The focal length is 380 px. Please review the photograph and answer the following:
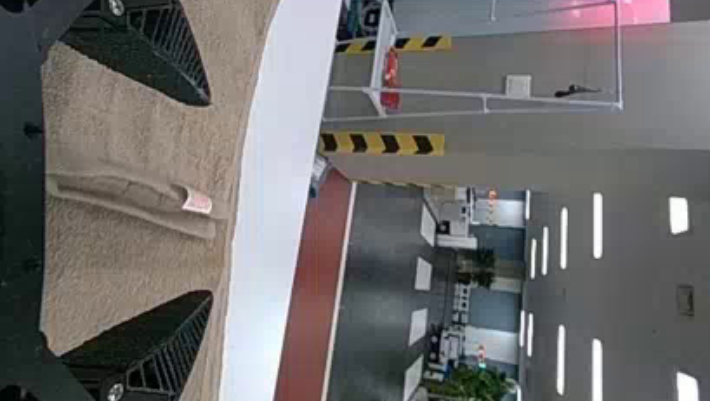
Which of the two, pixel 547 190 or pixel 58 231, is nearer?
pixel 58 231

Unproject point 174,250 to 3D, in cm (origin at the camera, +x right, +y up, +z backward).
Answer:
(-13.5, -3.8, -28.2)

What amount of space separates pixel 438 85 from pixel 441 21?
40.6 centimetres

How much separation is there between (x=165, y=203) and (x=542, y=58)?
2.181m

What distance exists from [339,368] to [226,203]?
123.86 inches

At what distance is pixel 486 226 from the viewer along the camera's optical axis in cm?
1391.5

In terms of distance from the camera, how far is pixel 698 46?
173.9cm

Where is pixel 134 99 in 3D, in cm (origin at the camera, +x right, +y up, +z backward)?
(-13.8, 6.3, -23.5)

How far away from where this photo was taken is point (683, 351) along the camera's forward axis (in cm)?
309.8

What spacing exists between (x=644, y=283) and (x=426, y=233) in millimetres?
3624

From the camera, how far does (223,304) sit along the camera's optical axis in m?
0.354

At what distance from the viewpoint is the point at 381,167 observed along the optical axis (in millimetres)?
2504

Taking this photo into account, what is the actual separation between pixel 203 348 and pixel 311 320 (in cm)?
239.2

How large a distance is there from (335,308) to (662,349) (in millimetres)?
3085

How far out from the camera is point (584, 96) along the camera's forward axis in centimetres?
186.8

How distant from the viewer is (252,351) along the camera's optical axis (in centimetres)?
42.0

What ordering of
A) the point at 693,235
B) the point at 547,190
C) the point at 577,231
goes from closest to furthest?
the point at 547,190 → the point at 693,235 → the point at 577,231

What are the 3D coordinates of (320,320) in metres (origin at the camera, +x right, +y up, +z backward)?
(-0.251, -0.867, -2.737)

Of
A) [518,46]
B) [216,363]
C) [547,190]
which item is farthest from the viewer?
[547,190]

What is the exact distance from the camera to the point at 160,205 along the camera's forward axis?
257 millimetres

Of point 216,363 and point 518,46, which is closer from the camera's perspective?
point 216,363

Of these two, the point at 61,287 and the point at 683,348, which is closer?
the point at 61,287

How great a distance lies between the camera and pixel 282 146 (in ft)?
1.464
